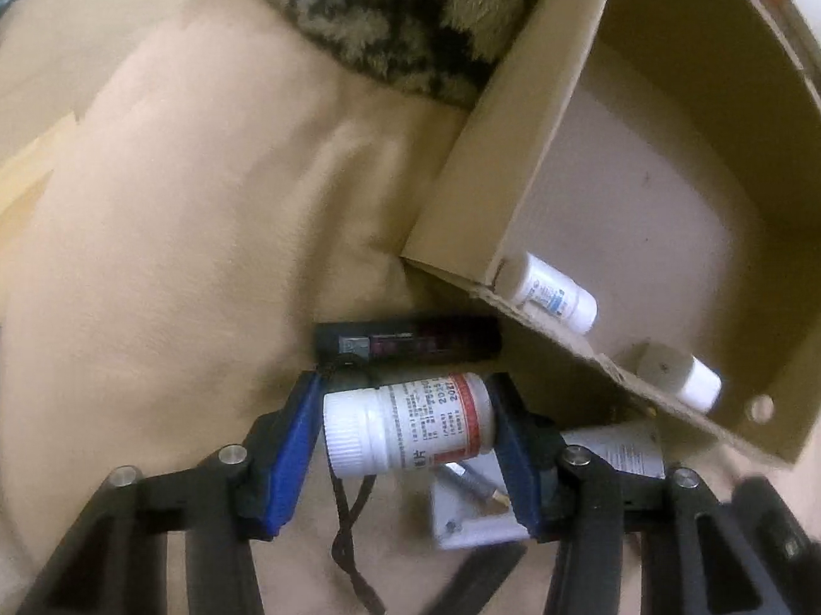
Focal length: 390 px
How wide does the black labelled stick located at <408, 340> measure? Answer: Maybe 2.0 centimetres.
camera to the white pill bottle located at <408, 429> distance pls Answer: Close to 9.3 centimetres.
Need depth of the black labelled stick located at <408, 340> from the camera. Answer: Somewhere near 15.3 centimetres.
